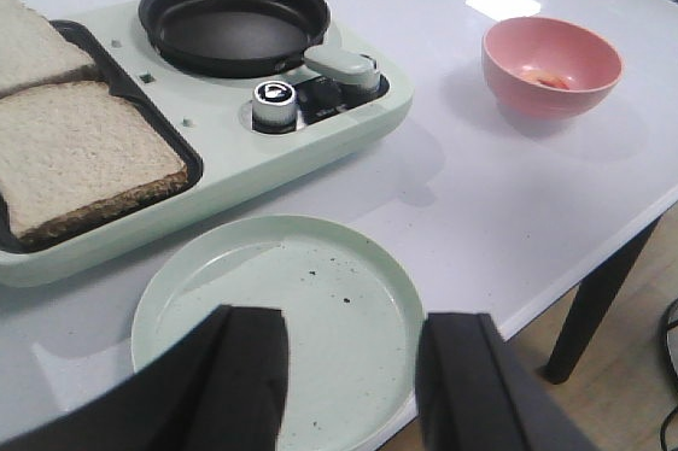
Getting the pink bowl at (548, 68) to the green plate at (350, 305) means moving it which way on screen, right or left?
left
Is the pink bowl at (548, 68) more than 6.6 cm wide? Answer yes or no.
yes
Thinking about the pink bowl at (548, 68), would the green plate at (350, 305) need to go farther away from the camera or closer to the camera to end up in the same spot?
farther
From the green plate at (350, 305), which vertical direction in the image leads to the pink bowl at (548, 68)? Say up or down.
up
